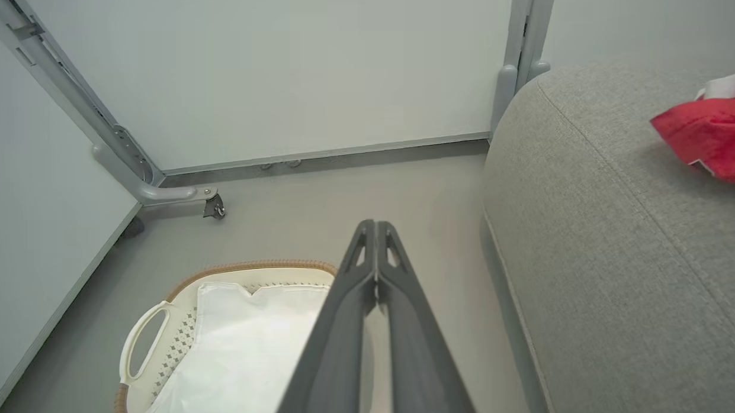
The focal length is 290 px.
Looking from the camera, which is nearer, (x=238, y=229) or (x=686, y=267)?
(x=686, y=267)

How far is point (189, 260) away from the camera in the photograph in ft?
2.26

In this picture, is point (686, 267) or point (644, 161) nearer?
point (686, 267)

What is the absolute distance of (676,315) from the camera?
17.4cm

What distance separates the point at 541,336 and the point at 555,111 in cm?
24.8

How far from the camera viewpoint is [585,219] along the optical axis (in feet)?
0.81

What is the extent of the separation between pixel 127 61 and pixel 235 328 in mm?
629

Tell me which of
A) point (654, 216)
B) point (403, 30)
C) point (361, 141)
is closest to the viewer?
point (654, 216)

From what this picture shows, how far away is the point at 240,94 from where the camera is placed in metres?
0.67

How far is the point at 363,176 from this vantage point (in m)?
0.80

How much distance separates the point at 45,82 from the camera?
54.3 cm

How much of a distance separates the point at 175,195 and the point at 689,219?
902 millimetres

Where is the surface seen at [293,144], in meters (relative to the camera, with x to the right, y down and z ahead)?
(-0.195, -0.165, 0.766)

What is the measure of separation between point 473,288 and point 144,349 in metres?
0.63

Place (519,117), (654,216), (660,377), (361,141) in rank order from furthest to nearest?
(361,141)
(519,117)
(654,216)
(660,377)

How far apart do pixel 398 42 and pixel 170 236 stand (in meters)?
0.74

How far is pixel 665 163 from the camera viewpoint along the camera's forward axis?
0.22 metres

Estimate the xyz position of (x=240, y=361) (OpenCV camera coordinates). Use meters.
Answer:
(-0.196, 0.241, 0.447)

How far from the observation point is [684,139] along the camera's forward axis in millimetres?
183

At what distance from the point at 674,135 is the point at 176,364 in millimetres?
625

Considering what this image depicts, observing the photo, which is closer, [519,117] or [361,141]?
[519,117]

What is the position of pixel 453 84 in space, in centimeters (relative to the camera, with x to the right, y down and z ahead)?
(19.3, -27.1, 64.6)

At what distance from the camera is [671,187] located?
206 mm
